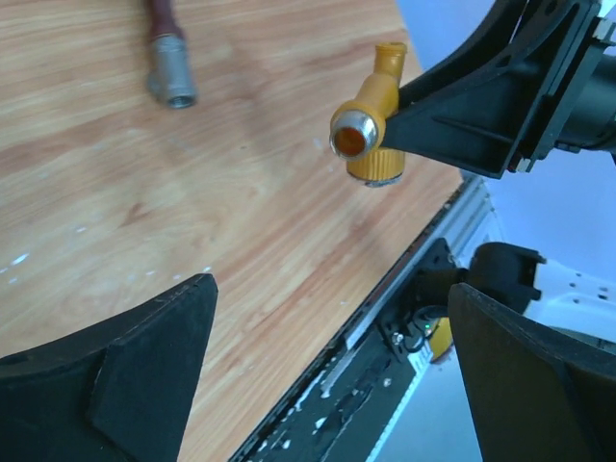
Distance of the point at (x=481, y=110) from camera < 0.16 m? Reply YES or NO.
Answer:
NO
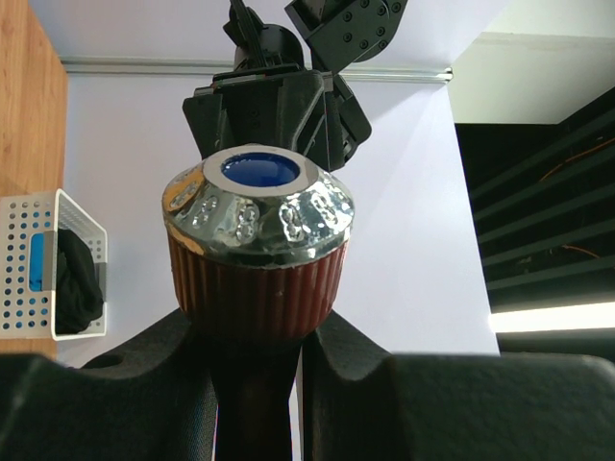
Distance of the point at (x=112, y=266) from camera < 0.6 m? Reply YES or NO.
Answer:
NO
